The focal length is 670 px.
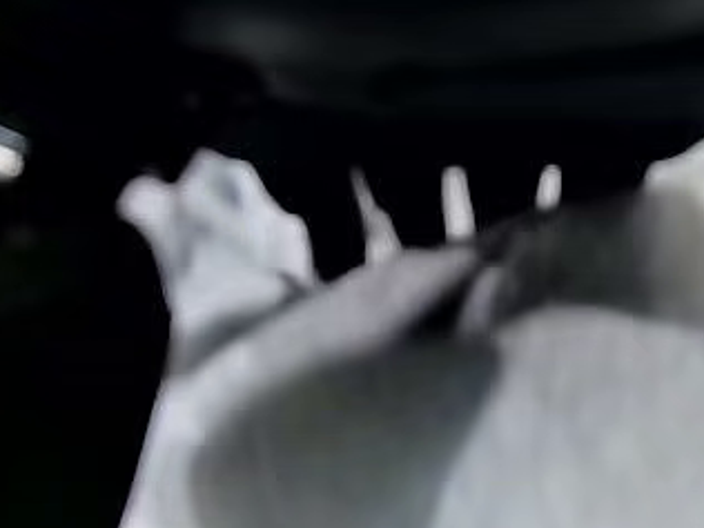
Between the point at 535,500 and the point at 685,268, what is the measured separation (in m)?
0.037

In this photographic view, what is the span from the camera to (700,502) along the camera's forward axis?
74 mm

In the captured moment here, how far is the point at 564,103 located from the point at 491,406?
0.039m

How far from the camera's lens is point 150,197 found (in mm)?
103

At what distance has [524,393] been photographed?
0.082m

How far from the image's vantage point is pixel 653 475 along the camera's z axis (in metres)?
0.075

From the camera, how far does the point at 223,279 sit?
4.01 inches

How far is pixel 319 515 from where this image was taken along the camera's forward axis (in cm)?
8.2

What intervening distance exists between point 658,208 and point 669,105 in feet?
0.094

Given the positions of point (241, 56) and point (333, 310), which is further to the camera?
point (333, 310)

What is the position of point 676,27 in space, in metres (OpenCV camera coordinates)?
(0.024, -0.017, 0.047)

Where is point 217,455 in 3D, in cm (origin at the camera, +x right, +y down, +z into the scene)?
(-1.6, 2.4, 8.7)

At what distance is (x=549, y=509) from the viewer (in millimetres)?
76

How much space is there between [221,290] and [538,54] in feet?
0.206

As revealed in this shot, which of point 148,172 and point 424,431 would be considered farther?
point 424,431

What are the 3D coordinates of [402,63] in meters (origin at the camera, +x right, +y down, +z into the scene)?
(0.004, -0.015, 0.054)

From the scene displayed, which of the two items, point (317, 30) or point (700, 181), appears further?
point (700, 181)

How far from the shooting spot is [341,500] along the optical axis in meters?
0.081

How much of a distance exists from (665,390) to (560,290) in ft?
0.061

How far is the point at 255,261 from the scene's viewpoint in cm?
10.3

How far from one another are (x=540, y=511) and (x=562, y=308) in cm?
2.6
